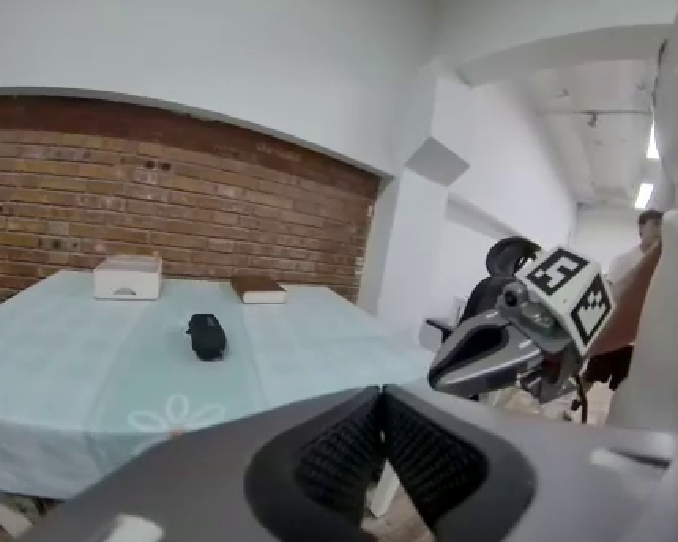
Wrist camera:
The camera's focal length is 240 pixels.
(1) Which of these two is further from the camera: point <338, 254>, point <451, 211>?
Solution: Looks like point <451, 211>.
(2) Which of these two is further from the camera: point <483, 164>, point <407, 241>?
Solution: Looks like point <483, 164>.
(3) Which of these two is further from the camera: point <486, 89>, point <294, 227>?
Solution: Looks like point <486, 89>.
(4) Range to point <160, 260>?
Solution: Approximately 0.81 metres.
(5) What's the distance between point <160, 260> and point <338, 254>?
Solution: Close to 0.85 metres.
